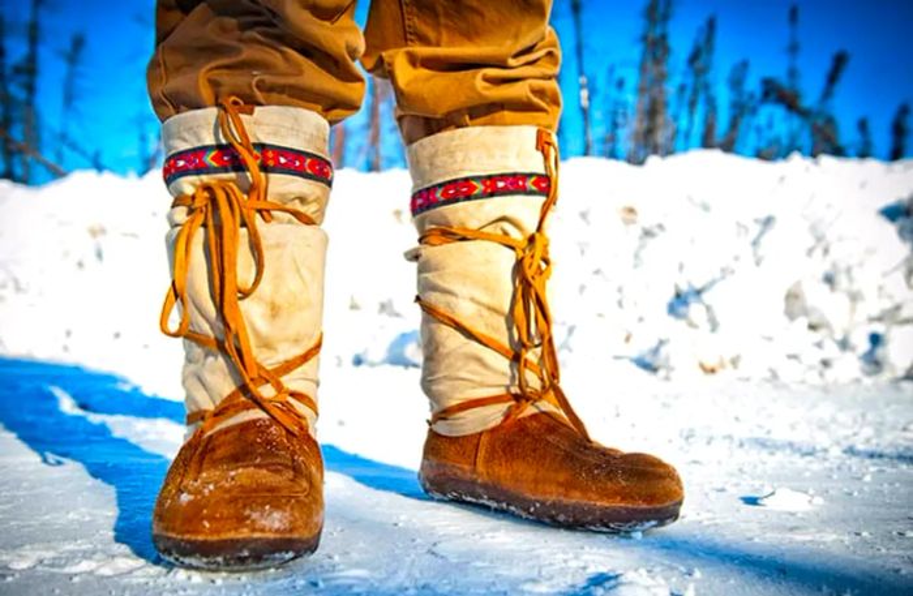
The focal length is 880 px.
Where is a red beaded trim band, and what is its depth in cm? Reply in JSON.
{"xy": [235, 163], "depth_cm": 83.3}
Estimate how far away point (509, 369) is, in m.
0.96
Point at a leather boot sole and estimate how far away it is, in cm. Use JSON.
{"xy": [553, 507], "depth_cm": 87.2}
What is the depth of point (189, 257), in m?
0.82
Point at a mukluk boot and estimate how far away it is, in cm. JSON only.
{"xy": [247, 333], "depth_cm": 81.8}
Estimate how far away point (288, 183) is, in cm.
84.6
